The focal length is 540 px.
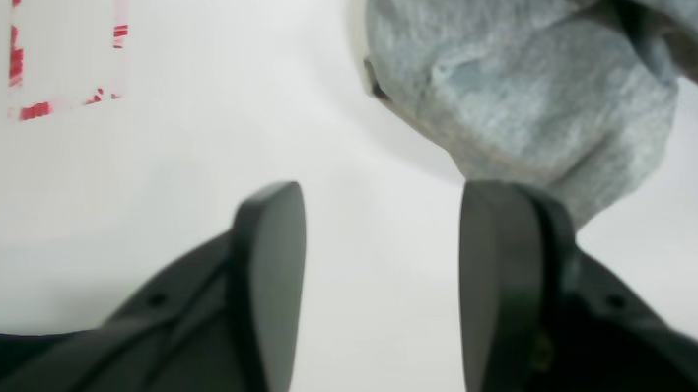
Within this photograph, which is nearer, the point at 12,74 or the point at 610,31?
the point at 610,31

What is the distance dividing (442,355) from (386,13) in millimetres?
136

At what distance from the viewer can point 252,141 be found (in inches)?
10.47

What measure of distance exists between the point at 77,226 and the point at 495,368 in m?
0.270

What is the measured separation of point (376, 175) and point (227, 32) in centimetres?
11.8

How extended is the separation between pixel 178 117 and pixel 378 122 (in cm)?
11.0

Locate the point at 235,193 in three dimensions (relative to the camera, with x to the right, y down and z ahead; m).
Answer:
(-0.053, 0.000, 0.262)

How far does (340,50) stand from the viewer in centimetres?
26.0

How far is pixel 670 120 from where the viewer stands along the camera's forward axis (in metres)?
0.178

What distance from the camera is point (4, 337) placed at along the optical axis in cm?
27.1

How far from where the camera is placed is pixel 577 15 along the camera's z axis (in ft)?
0.626

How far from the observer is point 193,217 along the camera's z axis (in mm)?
267

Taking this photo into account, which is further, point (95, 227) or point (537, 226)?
point (95, 227)

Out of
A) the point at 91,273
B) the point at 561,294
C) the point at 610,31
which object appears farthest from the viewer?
the point at 91,273

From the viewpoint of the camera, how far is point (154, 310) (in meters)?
0.082

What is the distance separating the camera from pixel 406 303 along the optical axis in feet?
0.707

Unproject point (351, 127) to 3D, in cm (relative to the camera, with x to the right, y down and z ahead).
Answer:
(0.2, -3.0, 24.7)

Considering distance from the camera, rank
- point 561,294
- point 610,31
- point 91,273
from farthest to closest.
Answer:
point 91,273 → point 610,31 → point 561,294

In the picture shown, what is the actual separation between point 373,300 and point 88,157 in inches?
7.25

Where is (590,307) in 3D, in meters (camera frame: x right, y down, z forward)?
(0.037, 0.017, 0.078)

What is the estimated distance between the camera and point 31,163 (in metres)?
0.323
